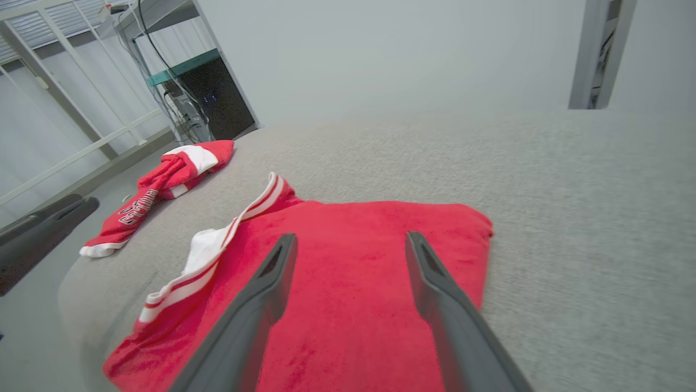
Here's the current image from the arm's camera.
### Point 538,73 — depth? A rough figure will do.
482 millimetres

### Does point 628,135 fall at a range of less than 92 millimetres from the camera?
No

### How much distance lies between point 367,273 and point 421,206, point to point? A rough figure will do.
61 millimetres

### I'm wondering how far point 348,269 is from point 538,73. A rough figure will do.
546 millimetres

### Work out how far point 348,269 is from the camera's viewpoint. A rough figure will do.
160 millimetres

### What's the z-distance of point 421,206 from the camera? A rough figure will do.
182 millimetres

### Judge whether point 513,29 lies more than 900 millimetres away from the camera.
No

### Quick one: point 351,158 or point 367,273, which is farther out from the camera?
Point 351,158

